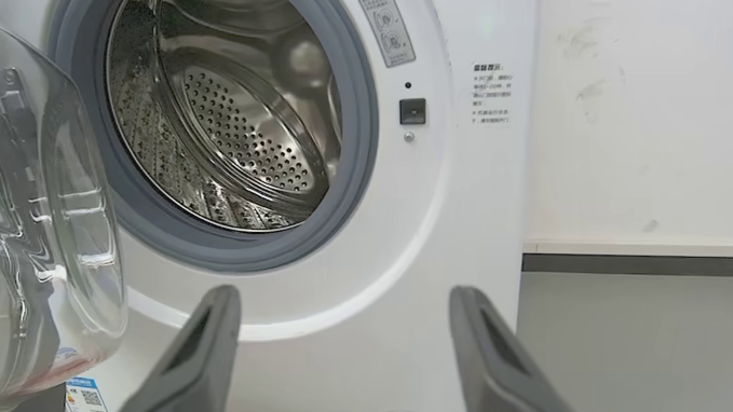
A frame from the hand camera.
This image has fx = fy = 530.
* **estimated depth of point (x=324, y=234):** 54.3 cm.
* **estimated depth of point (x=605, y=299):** 103.8 cm.
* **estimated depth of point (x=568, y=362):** 87.7 cm.
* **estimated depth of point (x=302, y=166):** 93.0 cm.
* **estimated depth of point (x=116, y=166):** 60.7 cm.
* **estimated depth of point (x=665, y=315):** 97.7 cm.
